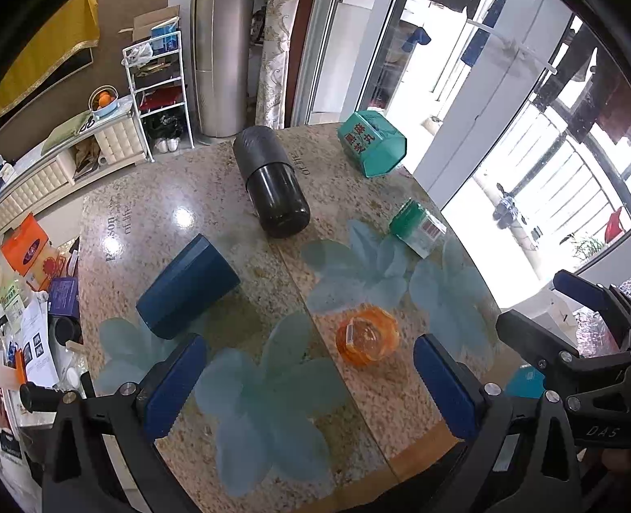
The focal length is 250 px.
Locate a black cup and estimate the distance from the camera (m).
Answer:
[272, 188], 0.307 m

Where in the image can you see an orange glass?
(367,334)

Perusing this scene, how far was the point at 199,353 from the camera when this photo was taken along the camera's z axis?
0.103 meters

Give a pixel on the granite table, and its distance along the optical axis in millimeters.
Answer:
[189, 198], 356 millimeters

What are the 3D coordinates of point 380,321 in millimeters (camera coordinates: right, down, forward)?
(76, 76, 280)

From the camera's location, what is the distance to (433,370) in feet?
0.289

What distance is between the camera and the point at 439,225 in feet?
1.124

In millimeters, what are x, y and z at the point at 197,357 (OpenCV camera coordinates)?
(-55, 47, 100)

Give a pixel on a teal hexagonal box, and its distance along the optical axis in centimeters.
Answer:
(371, 143), 37.7 centimeters

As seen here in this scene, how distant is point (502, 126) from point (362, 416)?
73.5 centimetres

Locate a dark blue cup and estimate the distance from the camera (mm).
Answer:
(188, 284), 233 mm

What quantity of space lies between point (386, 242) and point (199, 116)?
1.581 m

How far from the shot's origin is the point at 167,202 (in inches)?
13.63

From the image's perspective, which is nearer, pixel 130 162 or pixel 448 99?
pixel 130 162

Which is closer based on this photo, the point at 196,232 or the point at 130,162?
the point at 196,232

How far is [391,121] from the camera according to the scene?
5.967 ft

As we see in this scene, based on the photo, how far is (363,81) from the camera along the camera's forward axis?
86.8cm

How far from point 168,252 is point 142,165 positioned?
4.852ft

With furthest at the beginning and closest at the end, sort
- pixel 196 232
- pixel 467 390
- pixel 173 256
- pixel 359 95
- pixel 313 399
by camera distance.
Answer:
pixel 359 95 → pixel 196 232 → pixel 173 256 → pixel 313 399 → pixel 467 390

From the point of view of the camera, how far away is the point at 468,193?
5.906 feet

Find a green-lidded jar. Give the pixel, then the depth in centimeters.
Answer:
[418, 229], 33.9 centimeters

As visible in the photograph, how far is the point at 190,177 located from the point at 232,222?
0.131 metres

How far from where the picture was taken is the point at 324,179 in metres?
0.421
